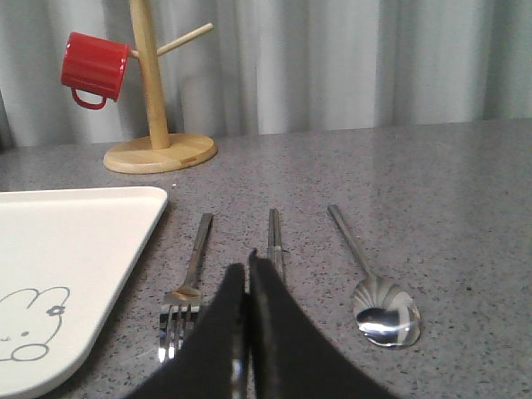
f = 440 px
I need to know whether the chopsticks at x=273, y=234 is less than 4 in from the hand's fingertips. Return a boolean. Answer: False
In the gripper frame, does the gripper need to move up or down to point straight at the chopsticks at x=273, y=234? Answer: Down.
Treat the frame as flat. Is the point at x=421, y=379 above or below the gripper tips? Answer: Below.
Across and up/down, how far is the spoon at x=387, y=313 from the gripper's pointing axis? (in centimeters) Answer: Right by 7.9 cm, down by 9.4 cm.
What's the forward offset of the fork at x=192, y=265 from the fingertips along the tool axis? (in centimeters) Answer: 18.3 cm.
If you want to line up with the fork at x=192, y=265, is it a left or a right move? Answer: Left.
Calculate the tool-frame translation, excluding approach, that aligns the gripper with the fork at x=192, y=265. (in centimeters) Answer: Left by 4.1 cm, down by 10.7 cm.
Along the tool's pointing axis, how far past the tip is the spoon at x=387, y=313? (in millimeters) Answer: 113 mm.
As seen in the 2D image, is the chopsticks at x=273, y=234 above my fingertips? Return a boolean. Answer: True.
